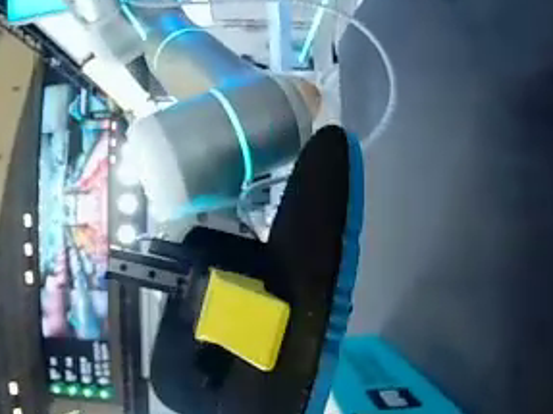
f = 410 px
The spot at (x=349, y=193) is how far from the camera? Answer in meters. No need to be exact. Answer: 0.10 meters
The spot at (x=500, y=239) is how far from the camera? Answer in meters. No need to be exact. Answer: 0.35 meters
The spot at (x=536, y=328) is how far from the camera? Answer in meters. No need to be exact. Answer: 0.28 meters
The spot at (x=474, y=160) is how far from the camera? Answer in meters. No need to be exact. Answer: 0.41 meters
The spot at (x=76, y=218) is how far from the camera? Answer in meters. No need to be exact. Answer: 5.99 meters
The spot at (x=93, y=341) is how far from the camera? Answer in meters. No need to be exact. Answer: 6.02 meters
